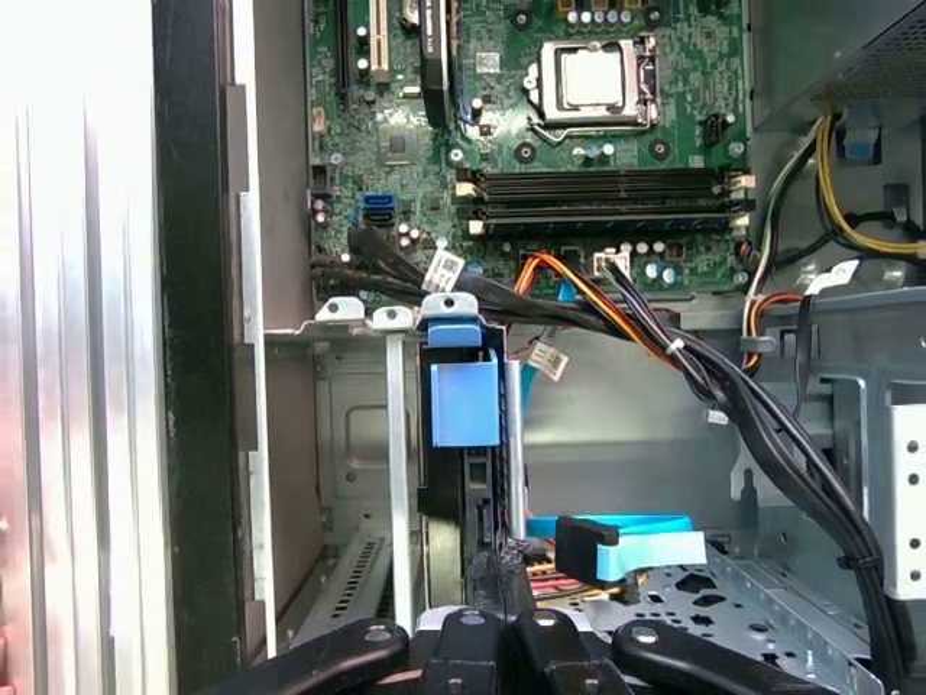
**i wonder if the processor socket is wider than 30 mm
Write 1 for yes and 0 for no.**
1

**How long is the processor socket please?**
About 73 mm.

